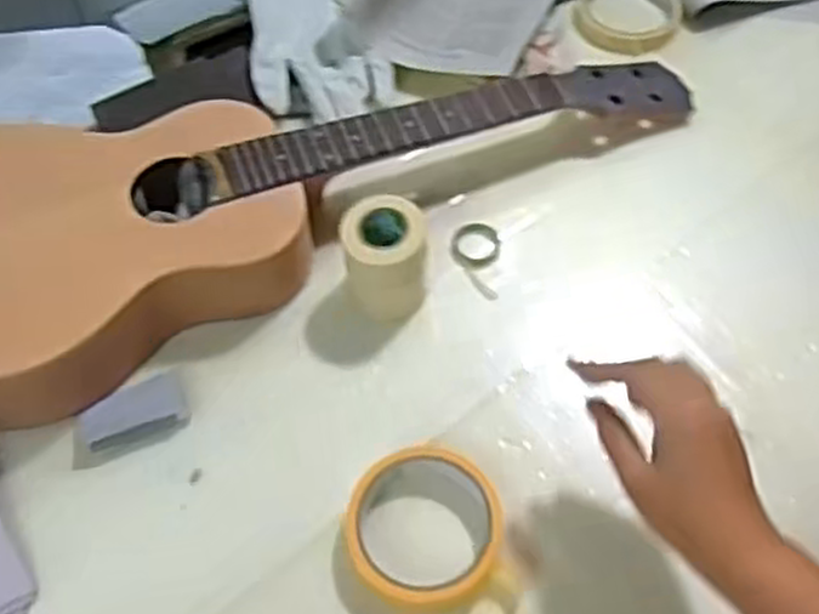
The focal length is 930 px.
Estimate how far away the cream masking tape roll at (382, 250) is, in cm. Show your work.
Edge pixels: (382, 194), (382, 321)
True size ≈ 8.7 cm
Size in pixels = 321 − 194 = 127 px
Distance from the camera = focal length × true size / size in pixels = 930 × 8.7 / 127 = 63.7 cm
